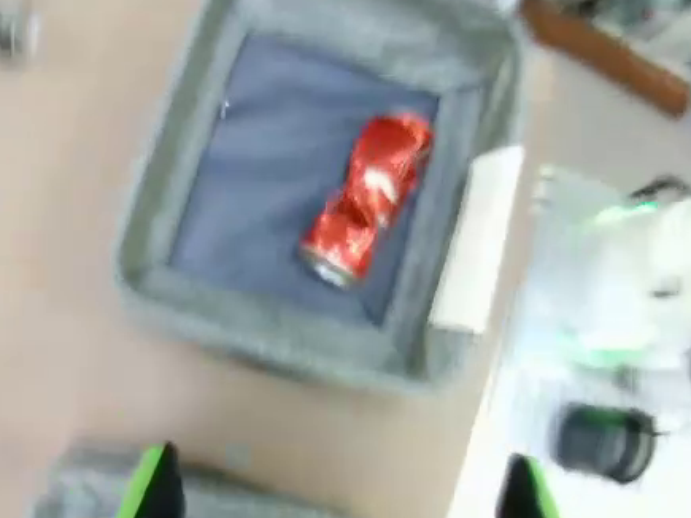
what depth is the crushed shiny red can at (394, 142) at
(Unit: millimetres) Close to 381 millimetres.
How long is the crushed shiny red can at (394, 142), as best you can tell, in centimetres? About 13.3 centimetres, I think.
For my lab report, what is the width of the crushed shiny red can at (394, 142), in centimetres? I'd say 4.2 centimetres.
